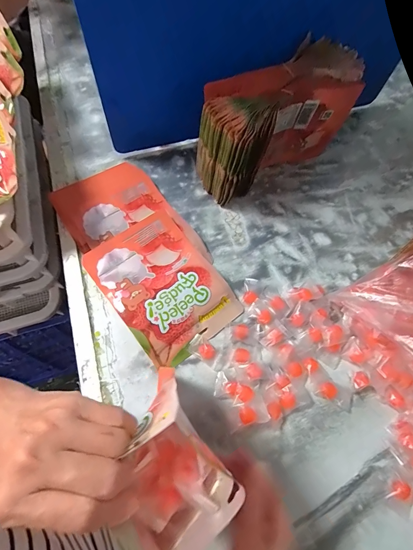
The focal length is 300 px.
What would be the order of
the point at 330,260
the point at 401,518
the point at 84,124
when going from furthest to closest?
the point at 84,124, the point at 330,260, the point at 401,518

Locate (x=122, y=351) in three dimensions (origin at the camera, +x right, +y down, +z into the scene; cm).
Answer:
(-12.2, 11.1, 43.0)

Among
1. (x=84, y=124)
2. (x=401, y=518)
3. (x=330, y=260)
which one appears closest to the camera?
(x=401, y=518)

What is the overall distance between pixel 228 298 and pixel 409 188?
1.475 ft

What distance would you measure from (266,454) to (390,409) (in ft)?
0.62

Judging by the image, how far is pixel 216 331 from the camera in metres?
0.45

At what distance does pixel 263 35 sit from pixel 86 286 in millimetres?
536

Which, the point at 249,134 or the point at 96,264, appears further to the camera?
the point at 96,264

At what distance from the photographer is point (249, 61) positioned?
568 mm

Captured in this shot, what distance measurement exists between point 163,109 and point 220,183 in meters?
0.19

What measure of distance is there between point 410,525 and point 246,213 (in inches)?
19.34

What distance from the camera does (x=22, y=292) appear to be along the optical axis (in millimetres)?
563

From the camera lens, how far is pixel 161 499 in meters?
0.20

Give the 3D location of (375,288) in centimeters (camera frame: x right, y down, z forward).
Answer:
(23.5, 1.9, 41.5)

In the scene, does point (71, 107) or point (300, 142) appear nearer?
point (300, 142)

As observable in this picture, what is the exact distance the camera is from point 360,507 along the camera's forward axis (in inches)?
14.18

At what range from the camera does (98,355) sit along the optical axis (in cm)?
42.5

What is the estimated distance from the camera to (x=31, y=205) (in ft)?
1.77

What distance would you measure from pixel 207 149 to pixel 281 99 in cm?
13.4

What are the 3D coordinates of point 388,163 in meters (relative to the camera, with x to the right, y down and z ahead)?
(0.377, -0.231, 0.624)

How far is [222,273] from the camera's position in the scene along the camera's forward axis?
0.49m

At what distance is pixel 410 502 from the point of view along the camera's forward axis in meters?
0.36

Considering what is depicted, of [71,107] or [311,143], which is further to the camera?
[71,107]
